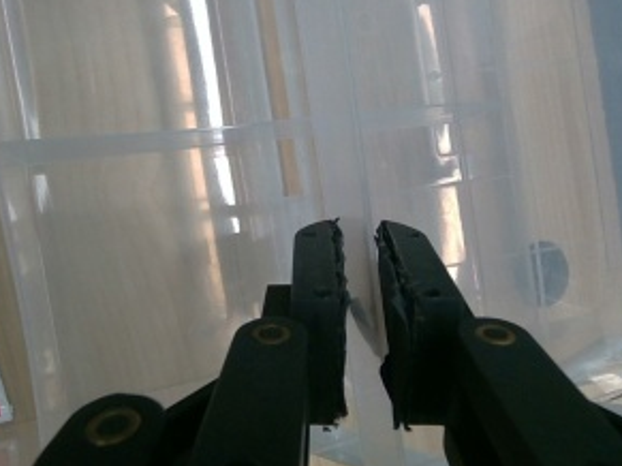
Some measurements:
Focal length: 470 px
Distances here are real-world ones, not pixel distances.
From the point at (63,289) to the point at (142,165) it is 77mm.
The straight-line distance between the point at (144,266) and the point at (135,135) is 72mm.
Relative to the camera, the point at (167,148) sits at a depth of 261mm.
Measured from the camera, the point at (63,289) is 243mm away.
